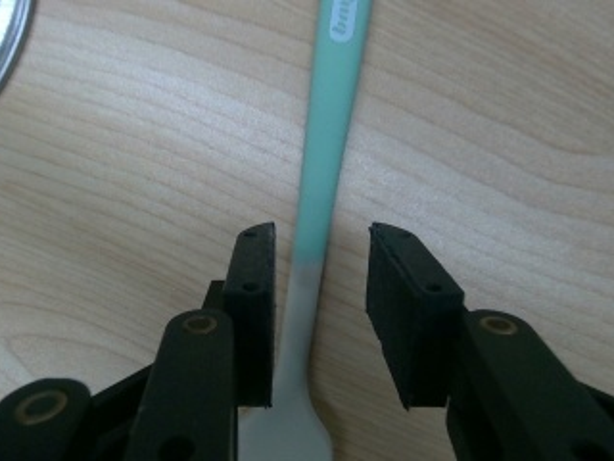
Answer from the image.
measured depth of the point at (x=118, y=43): 0.129 m
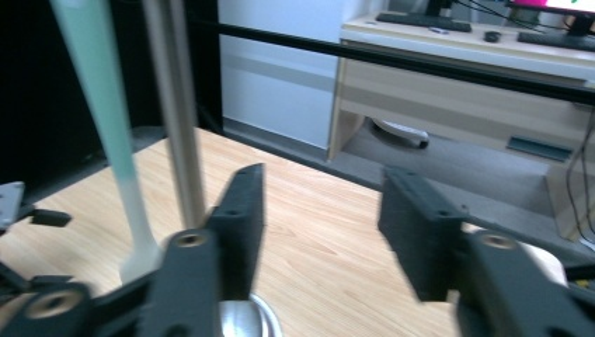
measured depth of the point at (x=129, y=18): 1.487 m
